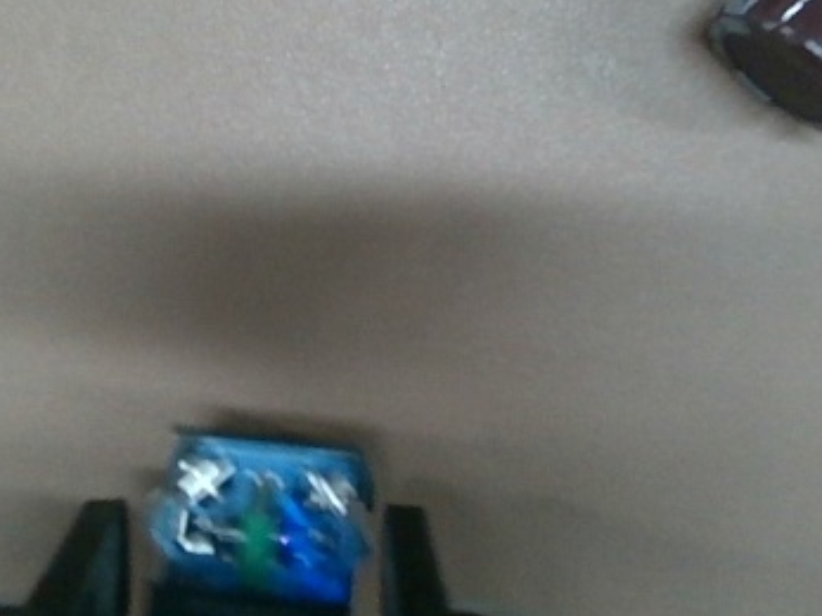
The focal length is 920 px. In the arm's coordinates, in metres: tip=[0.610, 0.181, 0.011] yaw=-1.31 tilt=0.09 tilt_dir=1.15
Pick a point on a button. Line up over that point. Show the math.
Button: pixel (257, 550)
Where the gripper would land: (258, 557)
Error right in the image ≈ 0.001 m
Error up in the image ≈ 0.004 m
Image right, in the arm's axes = (cos(yaw), sin(yaw)) = (cos(-1.31), sin(-1.31)) = (0.258, -0.966)
Image up, in the arm's axes = (-sin(yaw), cos(yaw)) = (0.966, 0.258)
Move = error right × image right + error up × image up = 0.001 × (0.258, -0.966) + 0.004 × (0.966, 0.258) = (0.004, 0.000) m
Target = tip + move = (0.610, 0.181) + (0.004, 0.000) = (0.614, 0.181) m
Distance to move = √(0.004² + 0.000²) = 0.004 m
Already lined up (within 0.02 m)? 0.004 < 0.02, so yes
